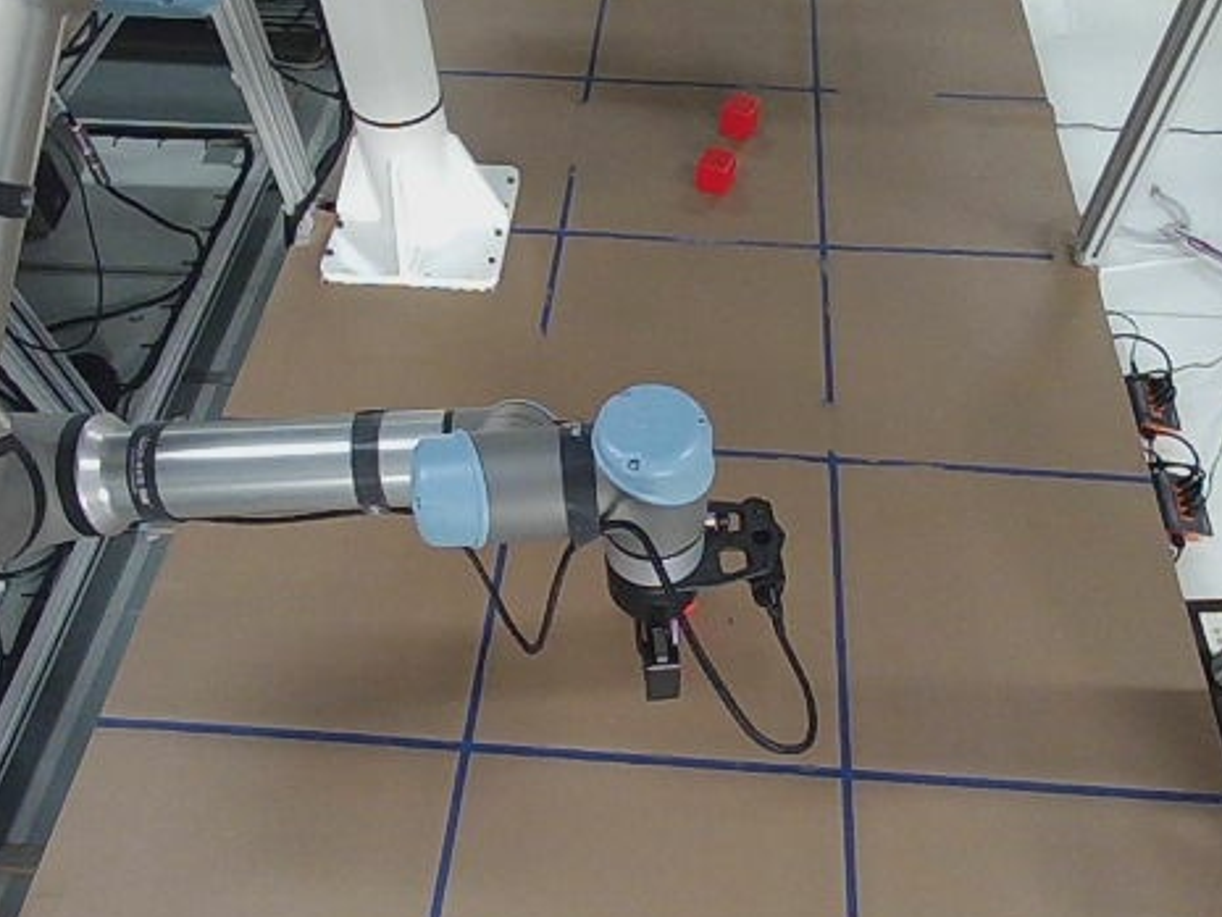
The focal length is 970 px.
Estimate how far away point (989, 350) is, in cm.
135.1
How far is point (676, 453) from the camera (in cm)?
59.5
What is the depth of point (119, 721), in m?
1.04
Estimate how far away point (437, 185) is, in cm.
137.3
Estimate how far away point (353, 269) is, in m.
1.42
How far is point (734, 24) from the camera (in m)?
1.82
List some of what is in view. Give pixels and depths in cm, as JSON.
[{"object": "orange connector modules", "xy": [1178, 487], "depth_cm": 129.3}, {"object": "reacher grabber stick", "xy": [1183, 229], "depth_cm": 164.8}]
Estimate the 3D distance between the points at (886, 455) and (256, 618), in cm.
78.8
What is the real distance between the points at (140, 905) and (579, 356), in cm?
80.9
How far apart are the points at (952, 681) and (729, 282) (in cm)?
66.0
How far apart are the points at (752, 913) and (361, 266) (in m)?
1.02
